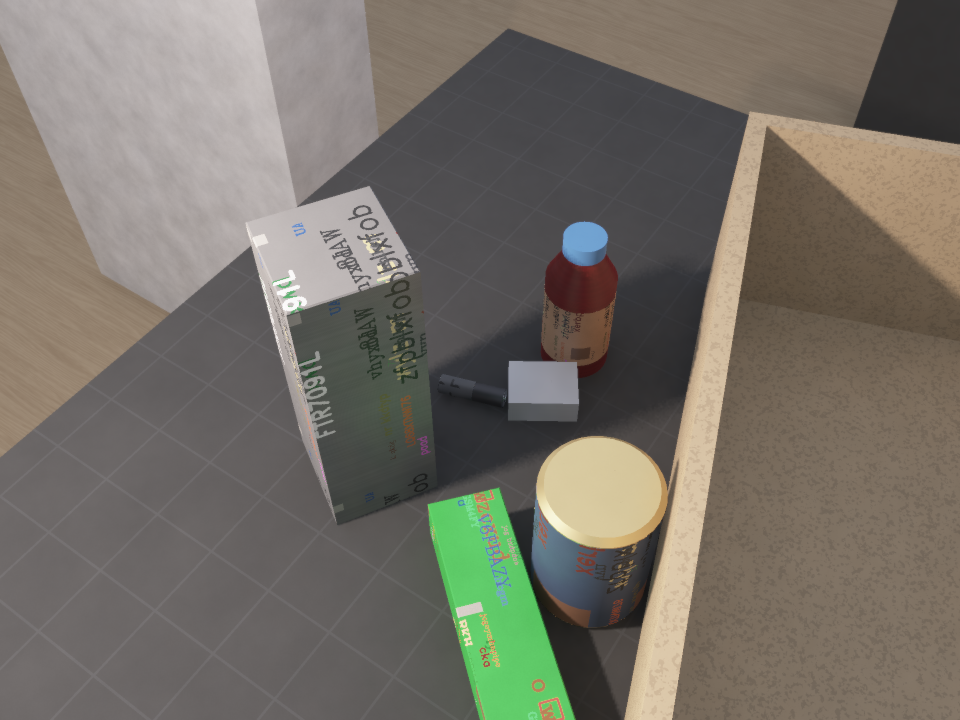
Ranking the block at pixel [543, 391] and the can at pixel [595, 529] by distance from the camera, which comes out farther? Tell me briefly.
The block is deeper.
distance from camera to the box at pixel [351, 347], in cm? Round it. Tell me briefly.
53 cm or so.
What's the distance to the bottle at pixel [579, 300] from the camera position, in cm? Round it. Tell me briefly.
The bottle at pixel [579, 300] sits about 67 cm away.
